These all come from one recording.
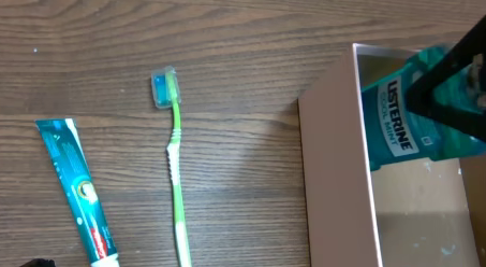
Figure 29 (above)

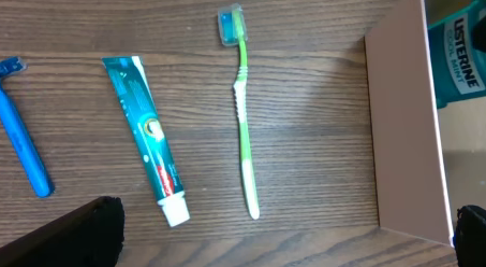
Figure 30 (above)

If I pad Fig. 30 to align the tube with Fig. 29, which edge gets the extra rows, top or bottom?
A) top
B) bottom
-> A) top
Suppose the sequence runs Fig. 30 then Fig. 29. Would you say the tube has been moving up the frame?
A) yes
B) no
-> B) no
